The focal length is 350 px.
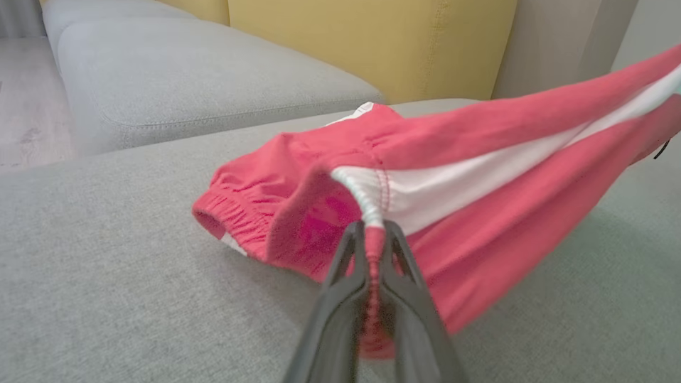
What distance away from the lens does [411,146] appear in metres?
0.108

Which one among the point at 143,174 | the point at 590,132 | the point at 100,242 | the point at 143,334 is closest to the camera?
the point at 590,132

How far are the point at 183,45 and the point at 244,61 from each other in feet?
0.681

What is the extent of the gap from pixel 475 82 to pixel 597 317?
768 millimetres

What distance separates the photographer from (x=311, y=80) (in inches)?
28.60

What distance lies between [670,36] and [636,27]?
0.280 ft

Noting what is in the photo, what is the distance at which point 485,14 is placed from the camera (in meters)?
0.767

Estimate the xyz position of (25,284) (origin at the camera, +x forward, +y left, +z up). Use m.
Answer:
(0.192, 0.169, -0.050)

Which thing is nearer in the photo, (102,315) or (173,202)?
(102,315)

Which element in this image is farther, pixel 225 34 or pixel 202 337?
pixel 225 34

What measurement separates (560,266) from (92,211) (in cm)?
33.5

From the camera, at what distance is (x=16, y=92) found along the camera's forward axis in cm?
159.8

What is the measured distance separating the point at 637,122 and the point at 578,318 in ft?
0.402

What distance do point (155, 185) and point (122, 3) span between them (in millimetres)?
1901

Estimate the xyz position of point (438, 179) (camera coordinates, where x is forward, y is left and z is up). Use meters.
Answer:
(0.109, -0.032, 0.004)

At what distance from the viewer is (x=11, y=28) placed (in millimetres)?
2647

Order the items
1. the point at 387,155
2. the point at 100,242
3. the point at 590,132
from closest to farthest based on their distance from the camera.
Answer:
the point at 387,155 → the point at 590,132 → the point at 100,242

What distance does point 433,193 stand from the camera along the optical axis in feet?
0.356

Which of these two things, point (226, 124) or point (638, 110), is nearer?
point (638, 110)

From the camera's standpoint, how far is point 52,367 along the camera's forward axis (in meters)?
0.154

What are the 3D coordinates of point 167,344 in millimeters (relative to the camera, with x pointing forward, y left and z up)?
(166, 81, -72)

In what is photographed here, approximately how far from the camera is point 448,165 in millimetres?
114

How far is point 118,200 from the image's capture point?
265mm
